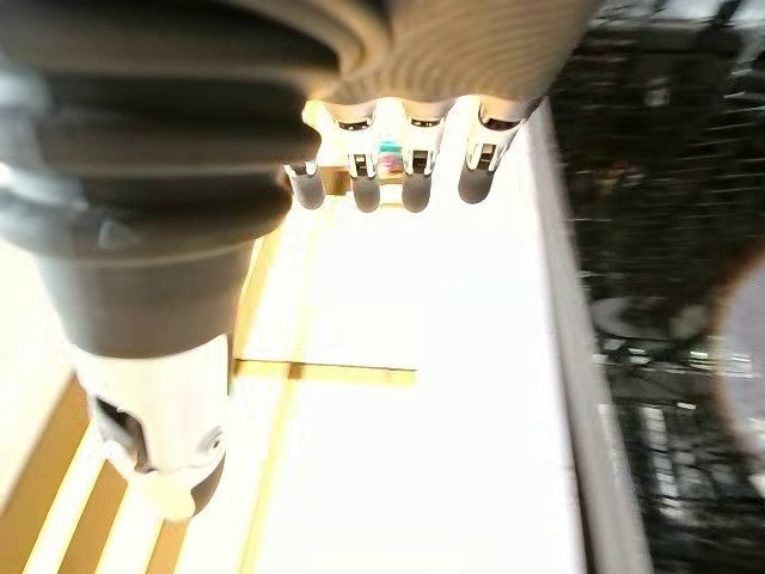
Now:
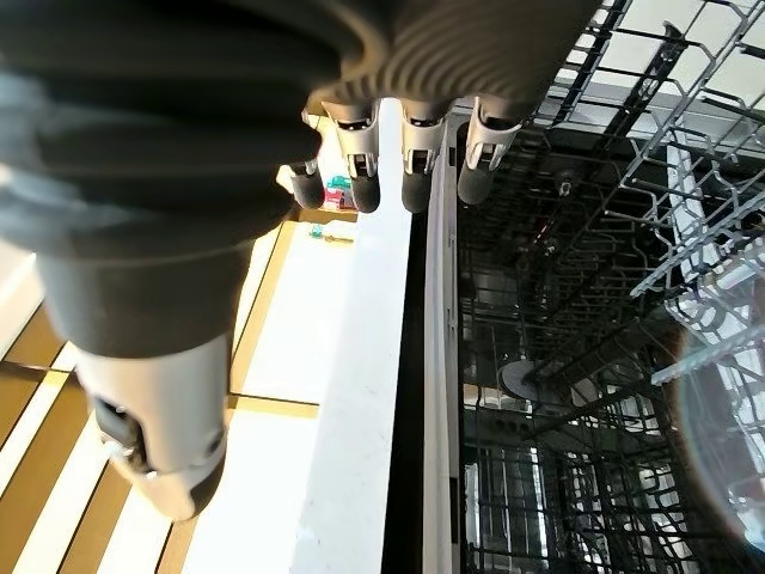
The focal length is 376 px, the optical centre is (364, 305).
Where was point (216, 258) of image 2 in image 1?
on the gripper
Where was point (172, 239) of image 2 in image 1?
on the gripper
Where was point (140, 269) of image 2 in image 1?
on the gripper
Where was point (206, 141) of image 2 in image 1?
on the gripper
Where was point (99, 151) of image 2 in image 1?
on the gripper
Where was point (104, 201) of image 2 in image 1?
on the gripper
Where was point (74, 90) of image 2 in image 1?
on the gripper
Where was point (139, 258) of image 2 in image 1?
on the gripper
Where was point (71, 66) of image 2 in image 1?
on the gripper
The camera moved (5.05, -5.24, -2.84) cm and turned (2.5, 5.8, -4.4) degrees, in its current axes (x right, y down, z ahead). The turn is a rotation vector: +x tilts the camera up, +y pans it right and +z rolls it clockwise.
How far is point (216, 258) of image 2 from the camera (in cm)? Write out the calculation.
Same point in image 1: it moves with the camera, so can't triangulate
Estimated depth ≈ 6.0 cm
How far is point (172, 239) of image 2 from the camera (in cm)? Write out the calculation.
Same point in image 1: it moves with the camera, so can't triangulate
Estimated depth ≈ 5.3 cm
